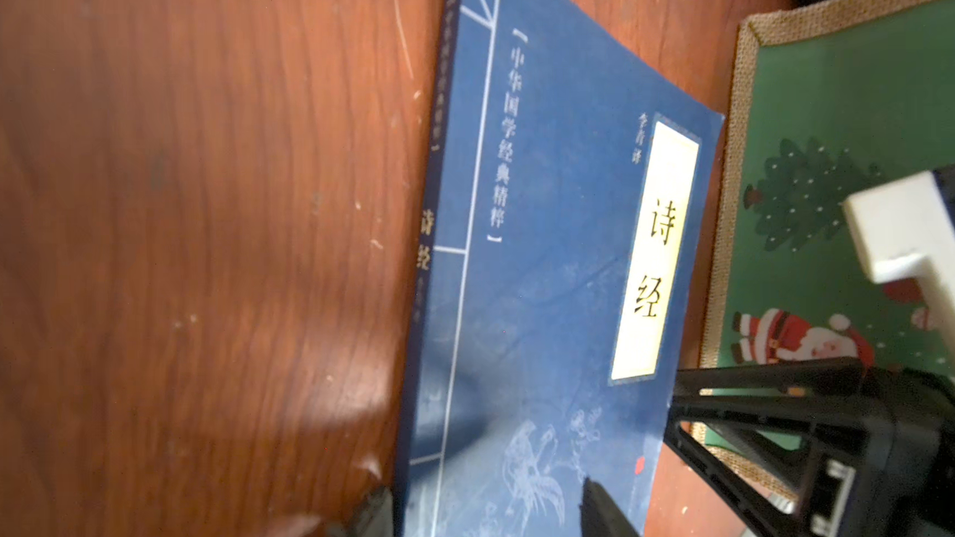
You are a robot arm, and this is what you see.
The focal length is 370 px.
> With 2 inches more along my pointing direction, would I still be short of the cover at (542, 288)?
No
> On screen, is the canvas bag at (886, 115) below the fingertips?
No
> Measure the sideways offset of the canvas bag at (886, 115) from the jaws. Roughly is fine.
7 inches to the right
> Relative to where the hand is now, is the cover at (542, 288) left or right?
Right
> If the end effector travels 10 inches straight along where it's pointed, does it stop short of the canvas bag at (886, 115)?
No
